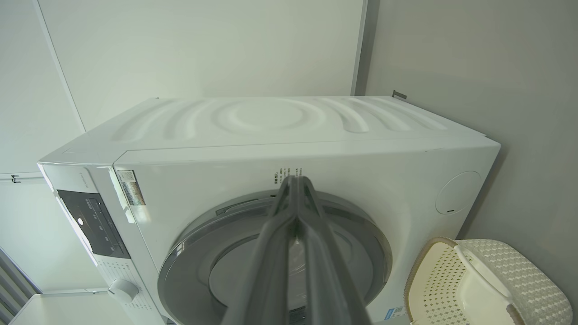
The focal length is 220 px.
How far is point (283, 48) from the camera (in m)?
0.792
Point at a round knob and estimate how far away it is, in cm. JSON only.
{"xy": [122, 289], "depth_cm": 38.7}
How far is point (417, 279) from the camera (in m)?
0.477
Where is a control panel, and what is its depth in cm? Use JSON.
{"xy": [92, 221], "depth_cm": 33.0}
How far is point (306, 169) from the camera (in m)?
0.339
